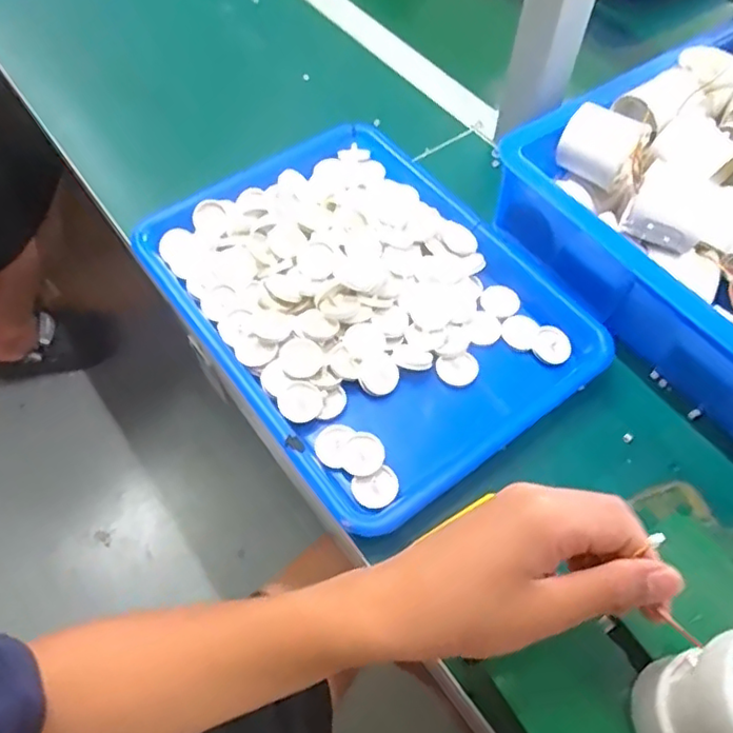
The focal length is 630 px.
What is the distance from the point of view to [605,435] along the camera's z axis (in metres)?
0.465

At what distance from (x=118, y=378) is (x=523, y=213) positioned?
1100 millimetres

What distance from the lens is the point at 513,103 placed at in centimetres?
55.5

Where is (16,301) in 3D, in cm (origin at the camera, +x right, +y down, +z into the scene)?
(-62.9, -11.6, 113.9)

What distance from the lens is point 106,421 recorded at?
4.624 feet

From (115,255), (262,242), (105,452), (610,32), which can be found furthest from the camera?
(105,452)

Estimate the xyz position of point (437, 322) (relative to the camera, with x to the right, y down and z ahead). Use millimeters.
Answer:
(57, -35, 506)

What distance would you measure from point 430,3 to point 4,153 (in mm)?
1616

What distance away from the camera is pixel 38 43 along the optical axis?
881mm

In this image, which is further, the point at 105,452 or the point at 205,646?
the point at 105,452

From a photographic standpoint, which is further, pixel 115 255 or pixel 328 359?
pixel 115 255

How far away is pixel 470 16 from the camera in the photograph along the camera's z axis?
2.139 m

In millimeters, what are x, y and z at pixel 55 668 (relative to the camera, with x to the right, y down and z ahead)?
(-162, 157, 330)

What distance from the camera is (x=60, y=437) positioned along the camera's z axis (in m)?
1.386

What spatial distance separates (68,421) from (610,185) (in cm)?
124.1

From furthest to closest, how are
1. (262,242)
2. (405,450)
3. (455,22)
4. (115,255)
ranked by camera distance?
(455,22), (115,255), (262,242), (405,450)

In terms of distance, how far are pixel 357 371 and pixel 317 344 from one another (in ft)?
0.120

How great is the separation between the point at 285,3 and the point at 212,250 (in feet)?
1.318

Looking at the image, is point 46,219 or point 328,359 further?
point 46,219

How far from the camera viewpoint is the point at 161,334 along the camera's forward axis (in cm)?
135.7

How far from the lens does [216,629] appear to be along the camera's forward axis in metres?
0.321

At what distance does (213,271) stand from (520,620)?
363mm

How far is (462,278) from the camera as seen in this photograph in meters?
0.525
